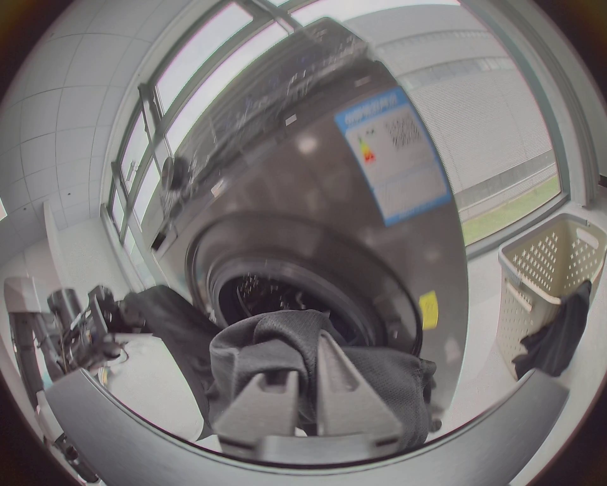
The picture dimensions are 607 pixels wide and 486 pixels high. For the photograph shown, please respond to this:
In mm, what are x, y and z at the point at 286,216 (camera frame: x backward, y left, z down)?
(-179, 19, -28)

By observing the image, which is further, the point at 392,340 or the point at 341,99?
the point at 392,340

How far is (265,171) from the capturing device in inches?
6.40

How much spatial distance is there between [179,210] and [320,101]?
25.6cm

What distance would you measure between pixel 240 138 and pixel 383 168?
5.76 inches

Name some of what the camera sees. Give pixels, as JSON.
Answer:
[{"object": "fabric", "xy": [285, 348]}]

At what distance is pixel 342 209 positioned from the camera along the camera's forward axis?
0.155 metres

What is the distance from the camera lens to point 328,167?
143 mm

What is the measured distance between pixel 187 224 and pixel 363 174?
267mm

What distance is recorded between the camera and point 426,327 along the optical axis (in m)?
0.174

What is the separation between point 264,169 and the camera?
162 millimetres

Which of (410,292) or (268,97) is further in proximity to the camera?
(410,292)

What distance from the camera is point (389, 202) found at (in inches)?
5.40

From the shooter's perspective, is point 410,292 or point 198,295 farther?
point 198,295

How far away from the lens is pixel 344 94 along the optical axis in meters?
0.114

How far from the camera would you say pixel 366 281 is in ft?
0.604

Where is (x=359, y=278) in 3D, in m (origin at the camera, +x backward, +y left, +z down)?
(-0.186, -0.066, 0.043)

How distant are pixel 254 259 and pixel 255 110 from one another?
0.181m
